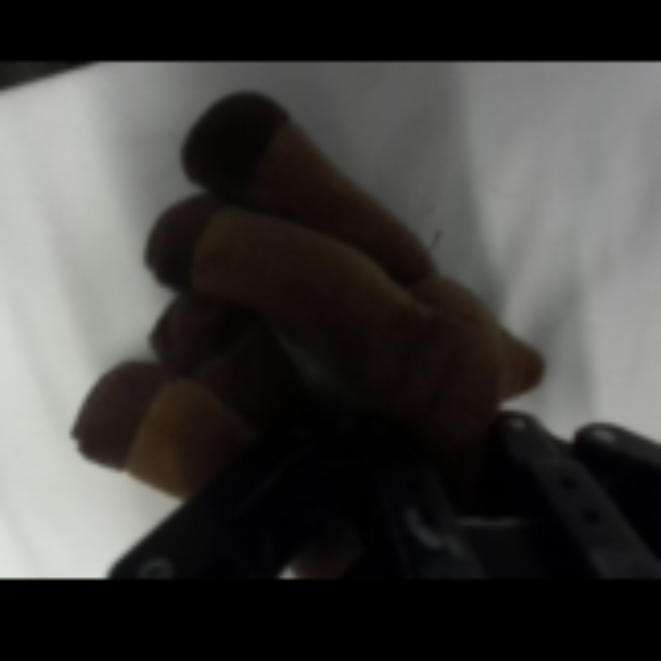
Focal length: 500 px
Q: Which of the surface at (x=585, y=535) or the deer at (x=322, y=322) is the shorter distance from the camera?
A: The surface at (x=585, y=535), it seems.
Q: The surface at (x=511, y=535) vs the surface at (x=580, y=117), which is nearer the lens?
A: The surface at (x=511, y=535) is closer to the camera.
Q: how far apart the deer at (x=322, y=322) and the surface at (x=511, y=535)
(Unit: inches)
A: Somewhere around 2.3 inches.
